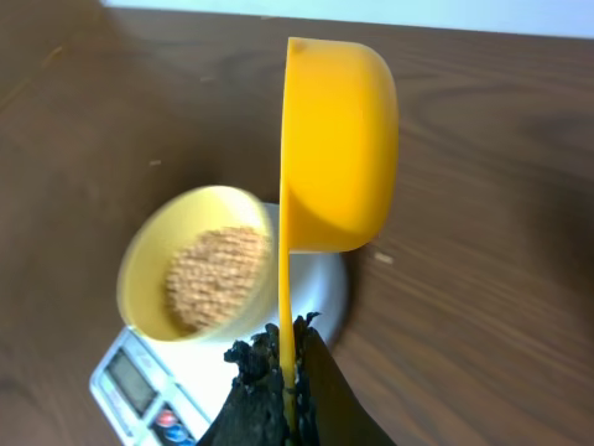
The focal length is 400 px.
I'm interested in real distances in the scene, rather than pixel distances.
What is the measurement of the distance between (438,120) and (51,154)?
56.5 cm

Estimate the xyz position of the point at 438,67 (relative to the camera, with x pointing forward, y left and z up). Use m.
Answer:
(0.397, -0.138, 0.152)

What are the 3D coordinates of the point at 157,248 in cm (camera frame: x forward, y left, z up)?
(31.3, 11.1, -2.0)

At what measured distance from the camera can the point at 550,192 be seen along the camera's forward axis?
29.4cm

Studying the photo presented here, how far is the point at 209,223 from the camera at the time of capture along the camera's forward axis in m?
0.324

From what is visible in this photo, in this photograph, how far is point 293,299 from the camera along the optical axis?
0.279 metres

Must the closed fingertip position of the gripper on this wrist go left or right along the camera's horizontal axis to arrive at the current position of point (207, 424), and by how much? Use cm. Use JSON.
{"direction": "left", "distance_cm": 5.6}

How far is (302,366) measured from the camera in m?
0.077

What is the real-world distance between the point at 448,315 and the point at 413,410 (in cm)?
6.6

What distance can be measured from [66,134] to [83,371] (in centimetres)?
41.7

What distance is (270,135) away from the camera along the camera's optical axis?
1.429 ft

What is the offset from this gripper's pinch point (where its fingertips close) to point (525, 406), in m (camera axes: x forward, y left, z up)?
(0.140, -0.135, -0.071)

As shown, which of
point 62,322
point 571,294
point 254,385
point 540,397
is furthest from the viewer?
point 62,322

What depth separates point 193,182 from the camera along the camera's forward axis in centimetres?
44.3

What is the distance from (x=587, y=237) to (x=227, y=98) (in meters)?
0.399

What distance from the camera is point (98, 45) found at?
2.513 ft

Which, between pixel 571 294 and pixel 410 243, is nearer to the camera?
pixel 571 294

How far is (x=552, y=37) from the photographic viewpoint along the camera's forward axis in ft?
1.198

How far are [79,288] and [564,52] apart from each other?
0.517 m

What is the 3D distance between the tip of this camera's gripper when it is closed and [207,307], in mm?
203

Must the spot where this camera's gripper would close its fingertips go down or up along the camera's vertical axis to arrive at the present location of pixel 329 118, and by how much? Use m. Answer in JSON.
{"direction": "up", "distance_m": 0.062}

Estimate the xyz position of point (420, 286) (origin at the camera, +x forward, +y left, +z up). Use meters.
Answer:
(0.292, -0.088, -0.045)

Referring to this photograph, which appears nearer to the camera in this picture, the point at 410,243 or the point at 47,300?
the point at 410,243

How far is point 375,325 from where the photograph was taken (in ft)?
0.949

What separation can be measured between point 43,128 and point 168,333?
1.865 feet

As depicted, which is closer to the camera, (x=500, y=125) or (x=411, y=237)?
(x=411, y=237)

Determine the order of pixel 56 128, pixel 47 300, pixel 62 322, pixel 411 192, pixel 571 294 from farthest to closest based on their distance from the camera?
pixel 56 128, pixel 47 300, pixel 62 322, pixel 411 192, pixel 571 294
